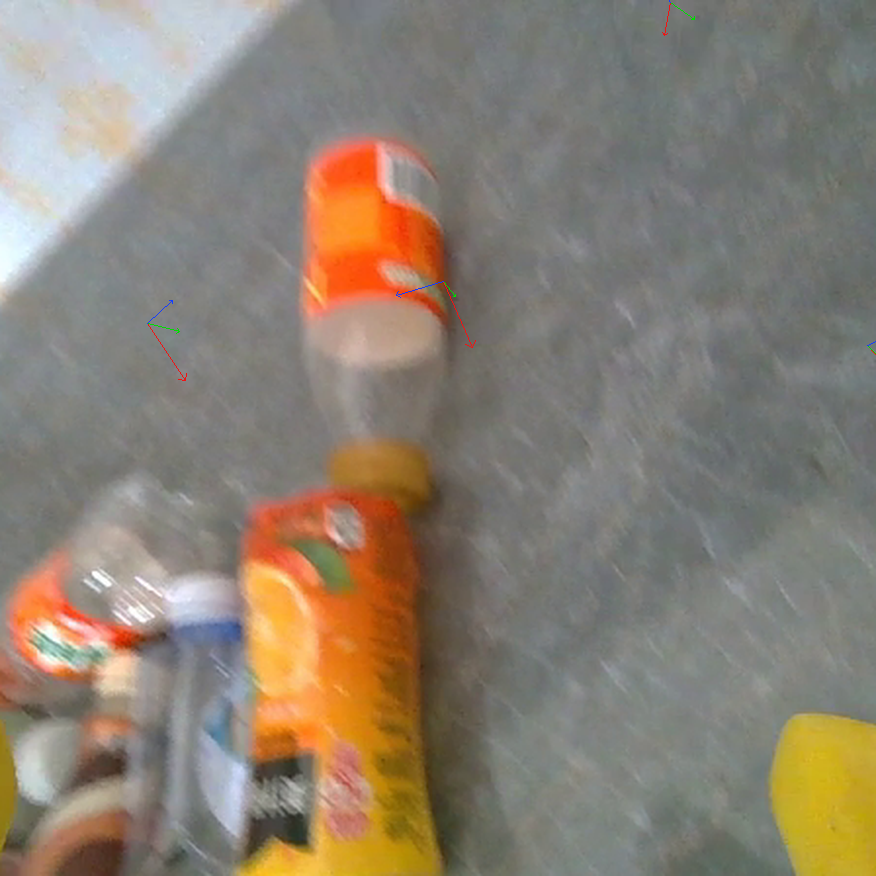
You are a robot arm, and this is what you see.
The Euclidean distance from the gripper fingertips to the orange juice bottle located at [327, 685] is 149 millimetres.
